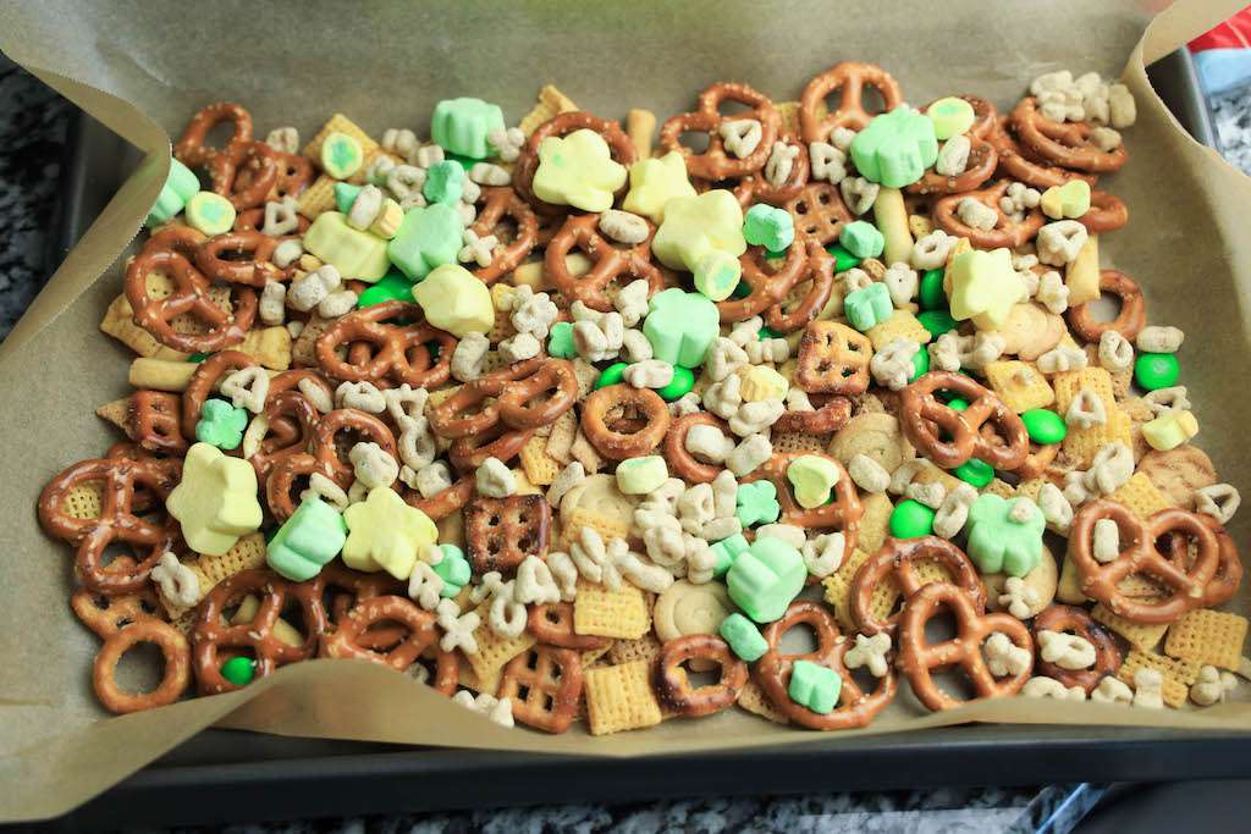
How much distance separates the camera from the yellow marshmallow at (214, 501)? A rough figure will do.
61 centimetres.

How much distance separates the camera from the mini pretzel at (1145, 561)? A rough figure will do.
61 centimetres.

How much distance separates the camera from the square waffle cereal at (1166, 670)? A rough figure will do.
61 centimetres.

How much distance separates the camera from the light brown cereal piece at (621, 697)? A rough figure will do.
59 centimetres.

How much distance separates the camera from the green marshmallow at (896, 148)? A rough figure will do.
68 centimetres.

